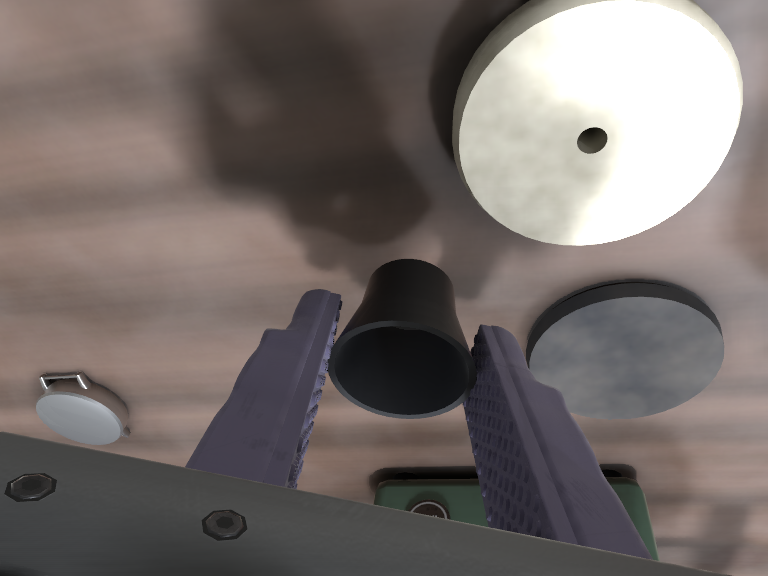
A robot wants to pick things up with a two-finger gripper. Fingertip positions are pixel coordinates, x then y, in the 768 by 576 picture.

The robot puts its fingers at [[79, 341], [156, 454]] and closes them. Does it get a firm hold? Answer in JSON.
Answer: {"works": false, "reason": "slips"}

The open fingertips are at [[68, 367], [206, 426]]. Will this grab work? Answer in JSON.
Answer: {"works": false, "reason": "slips"}

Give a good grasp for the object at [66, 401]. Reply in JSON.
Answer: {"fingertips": [[12, 373], [148, 432]]}

